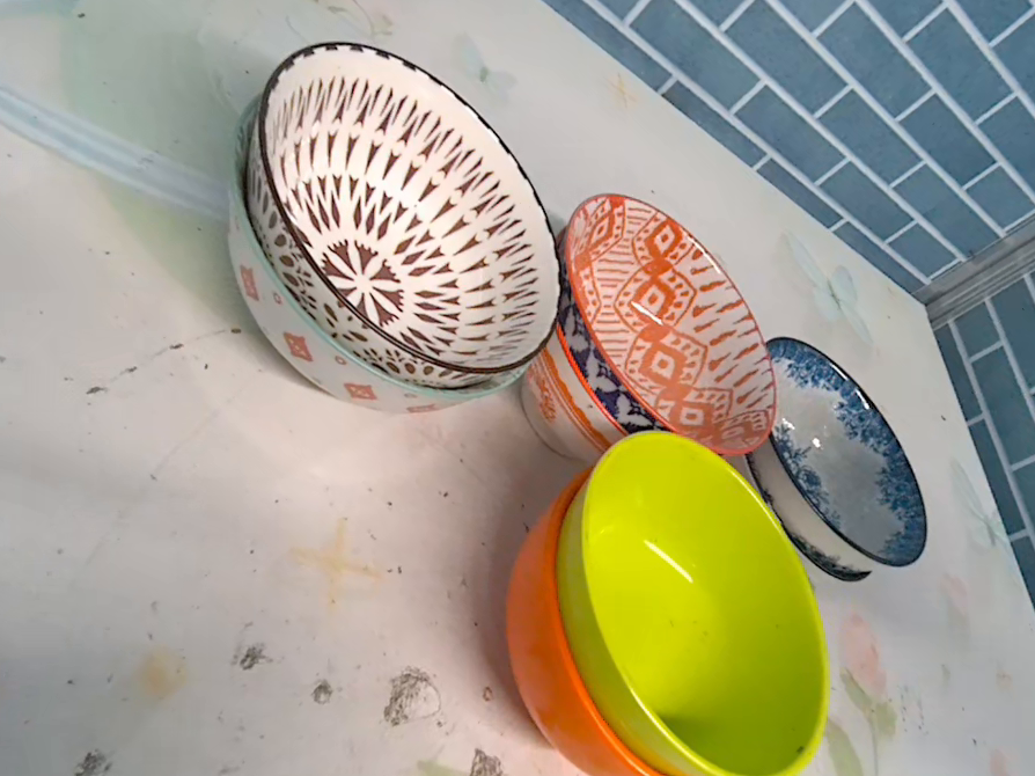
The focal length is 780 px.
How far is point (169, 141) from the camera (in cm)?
28.5
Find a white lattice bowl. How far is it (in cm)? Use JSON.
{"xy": [396, 212], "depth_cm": 30.0}
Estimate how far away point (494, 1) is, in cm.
49.7
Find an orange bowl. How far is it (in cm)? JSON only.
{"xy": [550, 686], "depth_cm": 24.1}
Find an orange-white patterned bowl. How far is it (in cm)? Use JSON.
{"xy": [659, 323], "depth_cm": 37.6}
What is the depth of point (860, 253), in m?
0.826
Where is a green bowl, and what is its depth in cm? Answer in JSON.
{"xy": [689, 604], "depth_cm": 30.1}
